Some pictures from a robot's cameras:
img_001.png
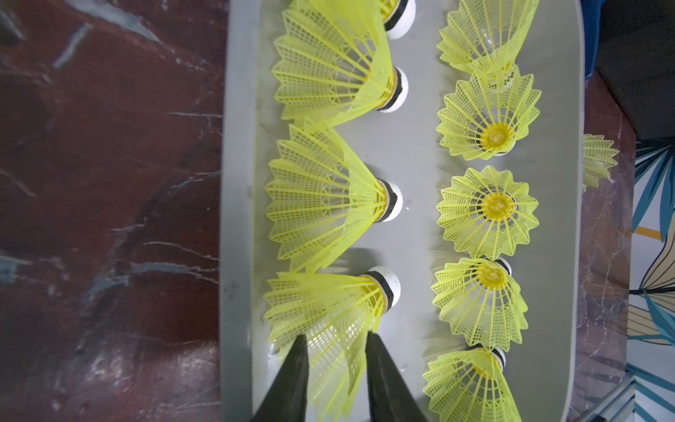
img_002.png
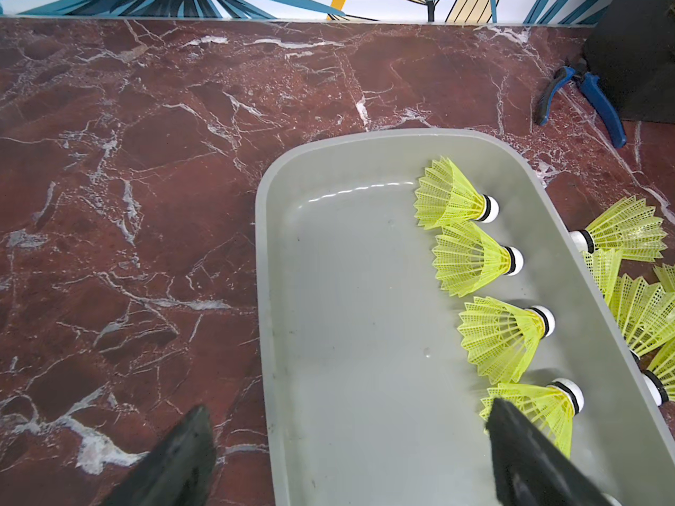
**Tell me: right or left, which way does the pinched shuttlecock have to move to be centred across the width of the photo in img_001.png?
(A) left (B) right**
(A)

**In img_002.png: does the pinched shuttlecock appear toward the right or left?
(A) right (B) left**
(A)

